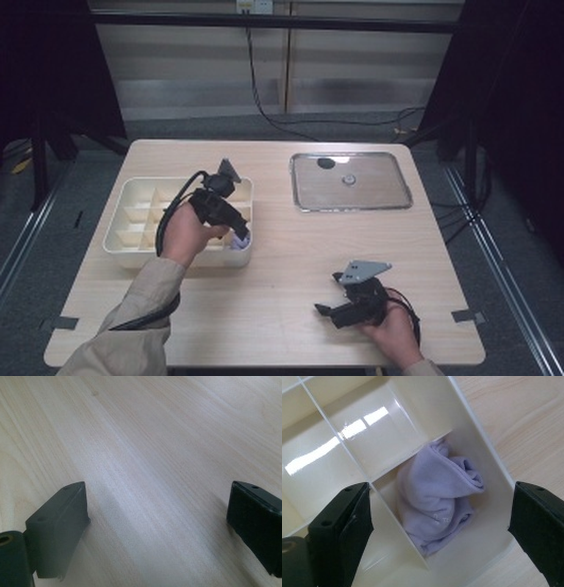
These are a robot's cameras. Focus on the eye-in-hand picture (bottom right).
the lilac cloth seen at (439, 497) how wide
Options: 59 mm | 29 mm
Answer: 59 mm
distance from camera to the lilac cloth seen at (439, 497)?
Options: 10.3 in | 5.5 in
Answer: 5.5 in
